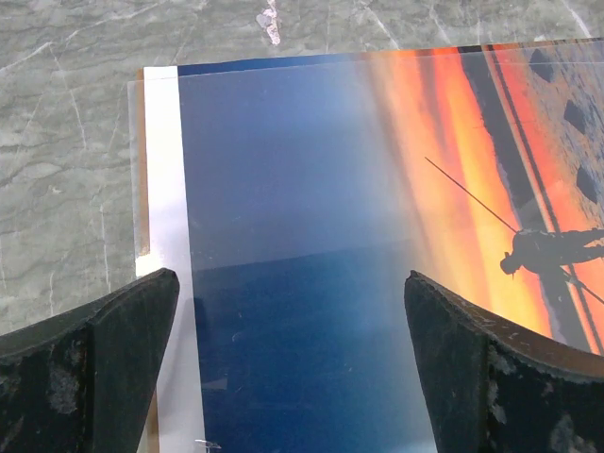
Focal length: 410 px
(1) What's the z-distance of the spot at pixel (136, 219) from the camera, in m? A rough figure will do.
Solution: roughly 0.18 m
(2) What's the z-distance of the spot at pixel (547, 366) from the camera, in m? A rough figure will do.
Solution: roughly 0.06 m
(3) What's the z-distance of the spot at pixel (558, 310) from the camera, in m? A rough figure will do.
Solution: roughly 0.18 m
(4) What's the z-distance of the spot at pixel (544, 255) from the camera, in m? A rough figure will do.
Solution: roughly 0.19 m
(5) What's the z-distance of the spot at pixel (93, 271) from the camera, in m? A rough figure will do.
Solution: roughly 0.17 m
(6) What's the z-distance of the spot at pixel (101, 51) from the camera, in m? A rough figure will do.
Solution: roughly 0.21 m
